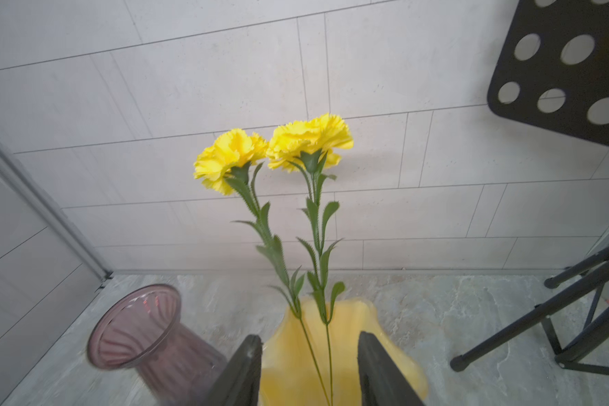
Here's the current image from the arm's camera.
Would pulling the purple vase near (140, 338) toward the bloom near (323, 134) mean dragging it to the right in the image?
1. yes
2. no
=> 1
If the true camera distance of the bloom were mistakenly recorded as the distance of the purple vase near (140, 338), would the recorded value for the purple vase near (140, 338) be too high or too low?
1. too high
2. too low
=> 2
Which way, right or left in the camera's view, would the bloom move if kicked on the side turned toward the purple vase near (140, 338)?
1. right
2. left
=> 1
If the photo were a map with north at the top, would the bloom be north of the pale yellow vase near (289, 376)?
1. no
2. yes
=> 2
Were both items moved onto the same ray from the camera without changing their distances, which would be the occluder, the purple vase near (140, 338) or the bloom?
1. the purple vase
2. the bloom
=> 2
